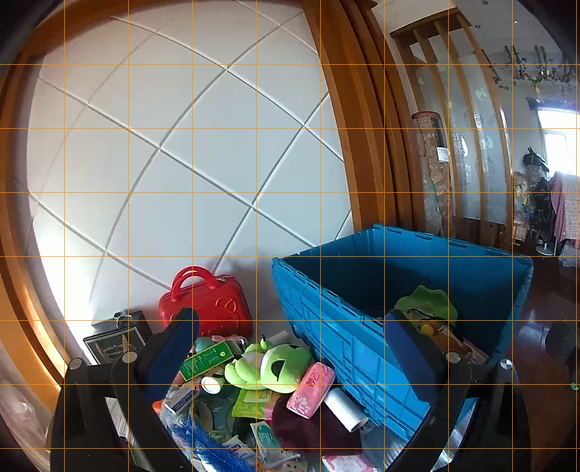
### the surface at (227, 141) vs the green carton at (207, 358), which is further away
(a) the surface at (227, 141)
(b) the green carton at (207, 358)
a

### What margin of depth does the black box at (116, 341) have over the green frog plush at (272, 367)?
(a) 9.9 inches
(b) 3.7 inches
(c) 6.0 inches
c

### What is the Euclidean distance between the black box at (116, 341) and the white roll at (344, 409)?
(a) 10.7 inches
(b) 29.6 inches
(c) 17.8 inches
b

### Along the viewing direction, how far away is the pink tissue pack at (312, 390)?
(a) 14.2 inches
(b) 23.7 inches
a

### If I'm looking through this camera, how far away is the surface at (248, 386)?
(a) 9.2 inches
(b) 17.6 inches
b

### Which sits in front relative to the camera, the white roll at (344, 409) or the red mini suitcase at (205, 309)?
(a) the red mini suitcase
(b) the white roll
b

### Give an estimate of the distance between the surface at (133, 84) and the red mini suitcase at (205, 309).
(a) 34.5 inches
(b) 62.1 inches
a

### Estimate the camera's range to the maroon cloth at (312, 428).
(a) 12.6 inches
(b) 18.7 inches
a

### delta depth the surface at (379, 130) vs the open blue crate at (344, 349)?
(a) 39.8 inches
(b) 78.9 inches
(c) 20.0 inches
c

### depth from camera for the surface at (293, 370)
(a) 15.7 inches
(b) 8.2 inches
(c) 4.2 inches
a

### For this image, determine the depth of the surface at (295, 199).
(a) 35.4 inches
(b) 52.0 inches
a

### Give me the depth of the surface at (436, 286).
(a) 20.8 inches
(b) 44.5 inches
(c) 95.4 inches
a

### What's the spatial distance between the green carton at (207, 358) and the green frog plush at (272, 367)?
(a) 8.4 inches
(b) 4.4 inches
a

